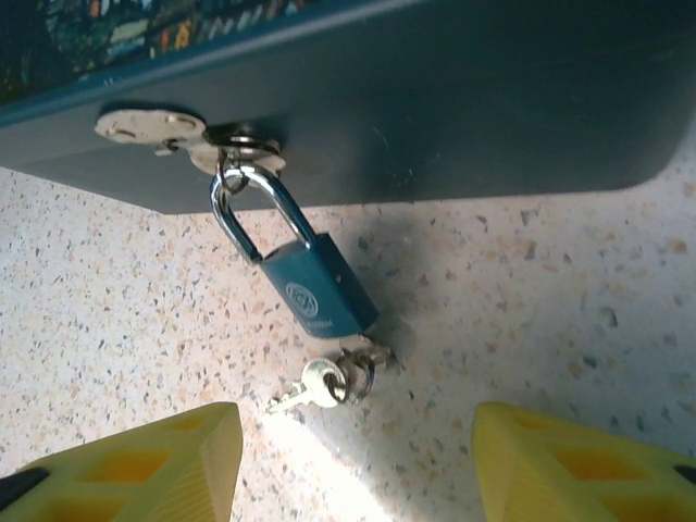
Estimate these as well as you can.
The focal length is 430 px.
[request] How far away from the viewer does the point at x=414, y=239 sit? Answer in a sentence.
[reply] The picture puts the point at x=414, y=239 at a depth of 11.6cm.
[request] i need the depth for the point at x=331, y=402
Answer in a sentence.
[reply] The point at x=331, y=402 sits 11.4cm from the camera.
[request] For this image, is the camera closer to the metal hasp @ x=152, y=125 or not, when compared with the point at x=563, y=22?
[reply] no
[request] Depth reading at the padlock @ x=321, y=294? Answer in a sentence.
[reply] The padlock @ x=321, y=294 lies at roughly 9.6cm from the camera.
